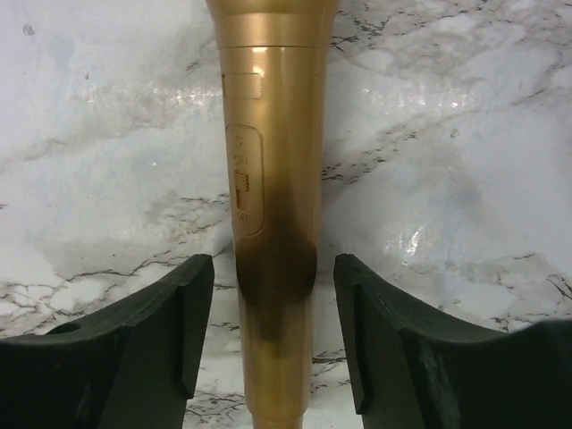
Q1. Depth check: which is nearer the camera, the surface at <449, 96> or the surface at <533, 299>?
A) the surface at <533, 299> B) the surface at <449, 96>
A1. B) the surface at <449, 96>

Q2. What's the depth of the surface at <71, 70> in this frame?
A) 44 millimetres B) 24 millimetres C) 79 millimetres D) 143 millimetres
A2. D) 143 millimetres

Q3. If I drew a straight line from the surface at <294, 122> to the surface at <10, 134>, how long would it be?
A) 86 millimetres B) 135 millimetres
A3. B) 135 millimetres

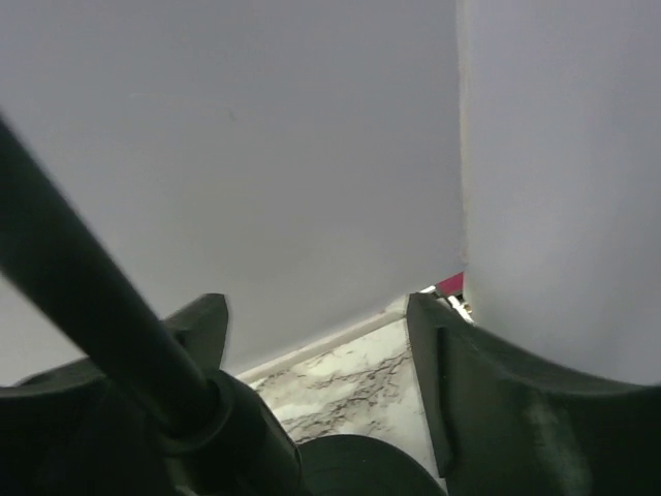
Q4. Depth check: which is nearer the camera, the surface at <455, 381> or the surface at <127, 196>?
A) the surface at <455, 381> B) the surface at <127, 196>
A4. A) the surface at <455, 381>

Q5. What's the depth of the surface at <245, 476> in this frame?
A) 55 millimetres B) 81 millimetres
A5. B) 81 millimetres

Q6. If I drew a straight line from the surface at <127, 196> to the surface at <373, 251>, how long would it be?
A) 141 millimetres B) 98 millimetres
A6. A) 141 millimetres

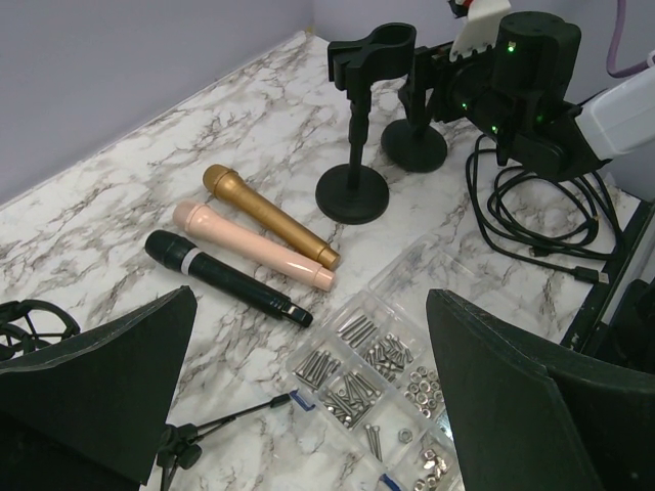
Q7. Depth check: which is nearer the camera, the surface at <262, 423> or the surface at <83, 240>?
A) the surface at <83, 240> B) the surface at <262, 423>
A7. B) the surface at <262, 423>

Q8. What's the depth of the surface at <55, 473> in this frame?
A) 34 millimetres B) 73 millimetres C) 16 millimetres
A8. B) 73 millimetres

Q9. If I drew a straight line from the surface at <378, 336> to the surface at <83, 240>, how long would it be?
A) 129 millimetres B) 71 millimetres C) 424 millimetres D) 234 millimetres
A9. C) 424 millimetres

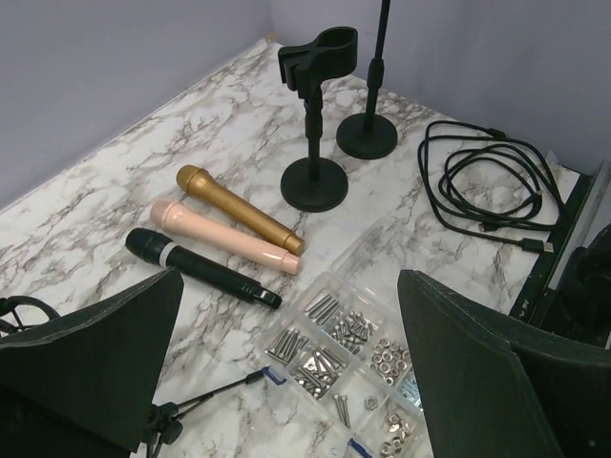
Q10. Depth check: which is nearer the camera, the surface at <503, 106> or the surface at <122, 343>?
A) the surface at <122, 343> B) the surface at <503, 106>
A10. A) the surface at <122, 343>

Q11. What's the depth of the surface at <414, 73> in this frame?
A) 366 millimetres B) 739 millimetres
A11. B) 739 millimetres

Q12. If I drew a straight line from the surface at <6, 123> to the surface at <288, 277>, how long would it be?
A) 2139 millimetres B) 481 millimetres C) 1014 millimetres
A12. B) 481 millimetres

